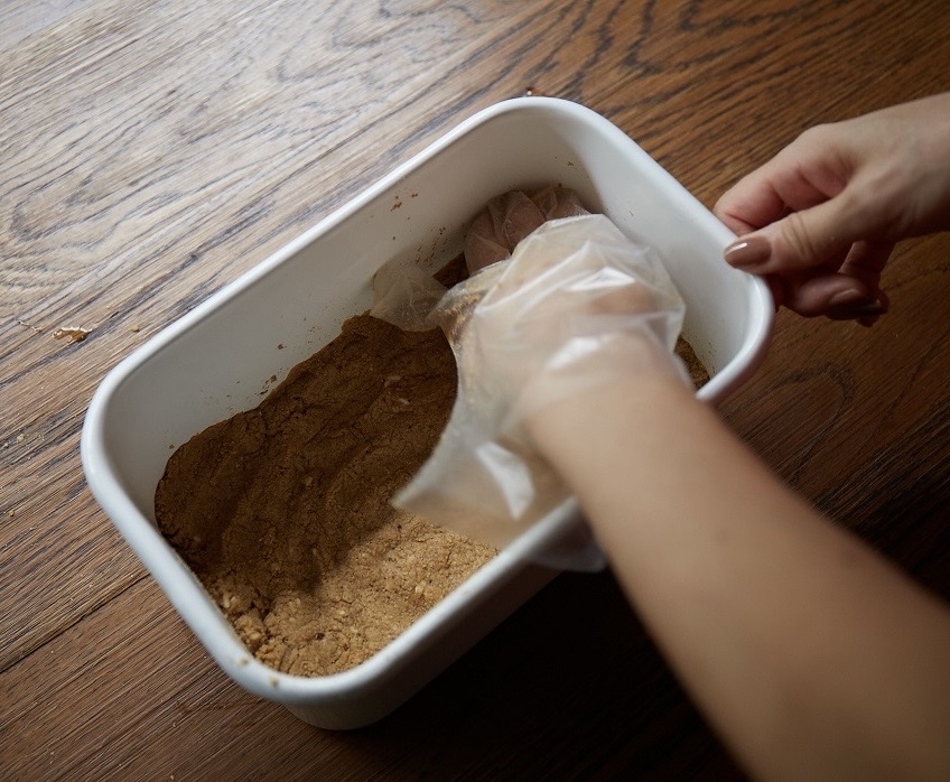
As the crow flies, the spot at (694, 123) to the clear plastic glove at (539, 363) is 7.9 inches.
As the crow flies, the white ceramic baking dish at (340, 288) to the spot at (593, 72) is 7.0 inches.
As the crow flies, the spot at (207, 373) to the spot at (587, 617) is 6.9 inches.
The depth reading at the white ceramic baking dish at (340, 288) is 19.6 inches.
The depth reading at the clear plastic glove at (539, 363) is 16.8 inches.
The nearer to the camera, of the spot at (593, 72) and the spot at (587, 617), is the spot at (587, 617).
